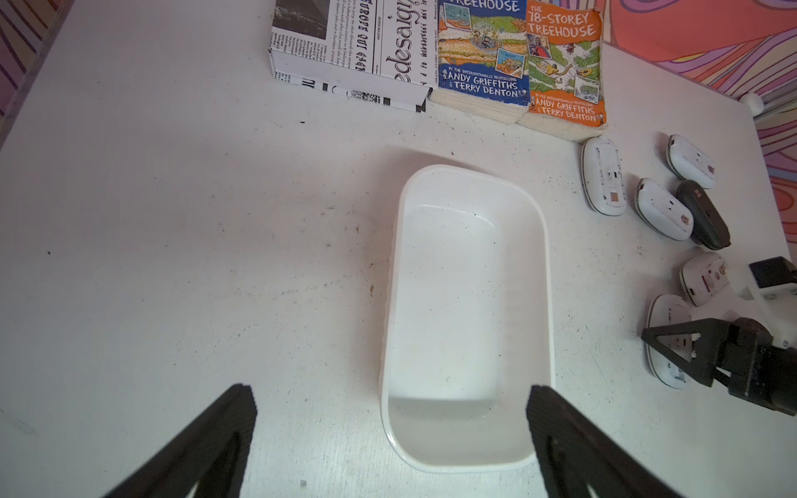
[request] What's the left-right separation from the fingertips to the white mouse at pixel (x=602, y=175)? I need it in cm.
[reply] 28.4 centimetres to the right to line up with the white mouse at pixel (x=602, y=175).
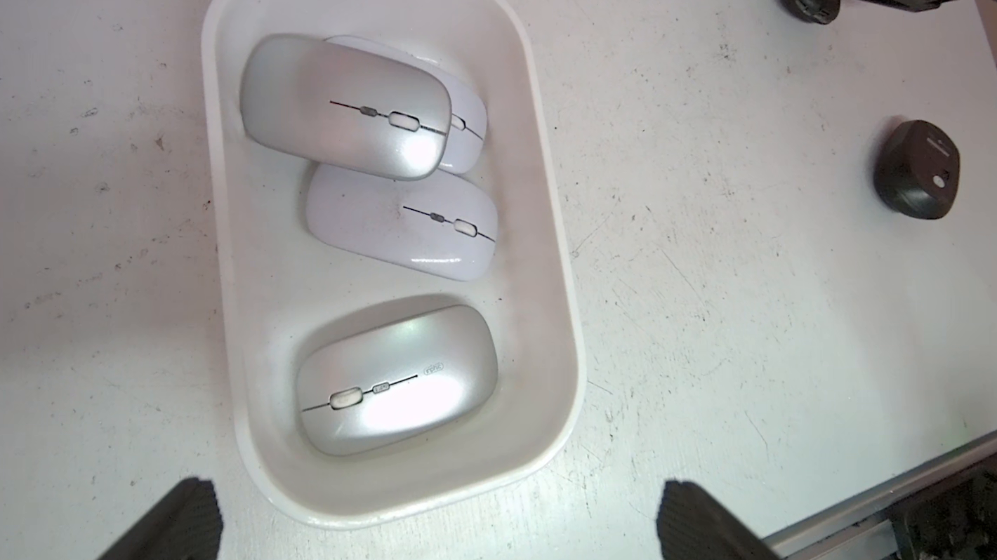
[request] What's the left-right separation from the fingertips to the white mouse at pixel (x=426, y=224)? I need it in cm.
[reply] 1.5 centimetres to the left to line up with the white mouse at pixel (x=426, y=224).
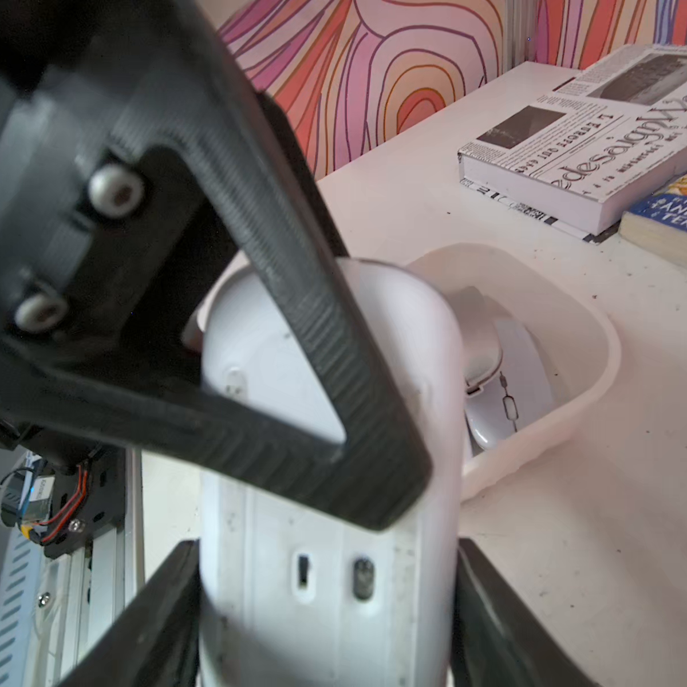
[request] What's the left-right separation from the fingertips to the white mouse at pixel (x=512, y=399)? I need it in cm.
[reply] 12.0 centimetres to the right to line up with the white mouse at pixel (x=512, y=399).
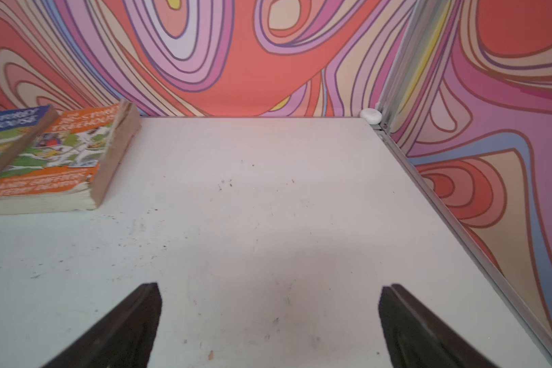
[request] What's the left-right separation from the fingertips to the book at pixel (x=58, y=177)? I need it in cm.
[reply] 28.1 centimetres to the left to line up with the book at pixel (x=58, y=177).
